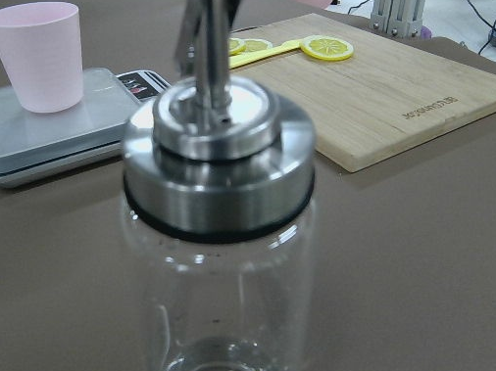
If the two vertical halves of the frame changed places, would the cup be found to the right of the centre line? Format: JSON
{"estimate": "yes"}
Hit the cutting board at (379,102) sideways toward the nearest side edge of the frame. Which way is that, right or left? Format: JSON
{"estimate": "right"}
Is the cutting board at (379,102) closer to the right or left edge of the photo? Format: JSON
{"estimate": "right"}
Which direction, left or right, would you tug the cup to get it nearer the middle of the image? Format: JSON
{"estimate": "right"}
